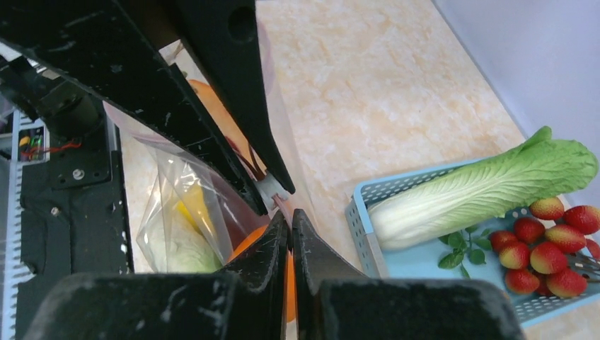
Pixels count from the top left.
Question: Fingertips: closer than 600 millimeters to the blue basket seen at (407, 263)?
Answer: Yes

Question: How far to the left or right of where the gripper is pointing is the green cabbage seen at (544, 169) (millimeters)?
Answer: 314 millimeters to the right

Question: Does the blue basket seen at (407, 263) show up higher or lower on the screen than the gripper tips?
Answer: Lower

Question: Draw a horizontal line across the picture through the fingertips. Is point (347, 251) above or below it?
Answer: Below

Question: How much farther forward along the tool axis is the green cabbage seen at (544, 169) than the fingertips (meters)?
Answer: 0.169 meters

